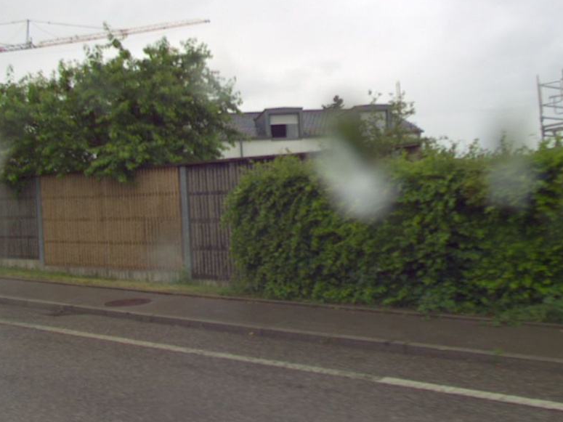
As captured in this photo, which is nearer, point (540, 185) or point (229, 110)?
point (540, 185)

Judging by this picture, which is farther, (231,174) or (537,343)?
(231,174)

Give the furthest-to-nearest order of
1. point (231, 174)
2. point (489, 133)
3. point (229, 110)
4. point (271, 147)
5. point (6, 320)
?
point (271, 147) → point (229, 110) → point (231, 174) → point (6, 320) → point (489, 133)

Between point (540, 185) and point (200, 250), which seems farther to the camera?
point (200, 250)

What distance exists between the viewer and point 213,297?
1213 cm

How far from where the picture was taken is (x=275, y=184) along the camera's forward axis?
37.8 ft

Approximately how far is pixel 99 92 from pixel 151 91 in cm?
152

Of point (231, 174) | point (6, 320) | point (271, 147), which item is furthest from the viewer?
point (271, 147)

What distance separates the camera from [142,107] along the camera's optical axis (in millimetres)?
16382

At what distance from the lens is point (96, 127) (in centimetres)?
1739

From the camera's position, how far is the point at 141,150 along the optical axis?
52.4ft

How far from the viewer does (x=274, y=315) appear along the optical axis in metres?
11.0

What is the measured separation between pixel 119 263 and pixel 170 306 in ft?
17.5

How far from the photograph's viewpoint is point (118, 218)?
16.6 meters

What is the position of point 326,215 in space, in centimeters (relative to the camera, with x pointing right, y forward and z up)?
(66, 1101, -6)

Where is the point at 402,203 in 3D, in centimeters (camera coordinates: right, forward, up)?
(167, 1022, 10)

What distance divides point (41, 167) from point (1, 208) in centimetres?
240

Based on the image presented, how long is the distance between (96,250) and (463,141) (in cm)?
1002

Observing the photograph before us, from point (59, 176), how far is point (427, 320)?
11.3m

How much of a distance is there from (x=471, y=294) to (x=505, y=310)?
589 mm

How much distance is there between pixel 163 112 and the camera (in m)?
16.2

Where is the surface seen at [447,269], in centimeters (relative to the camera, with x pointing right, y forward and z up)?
(224, 998, -76)

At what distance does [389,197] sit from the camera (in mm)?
10221
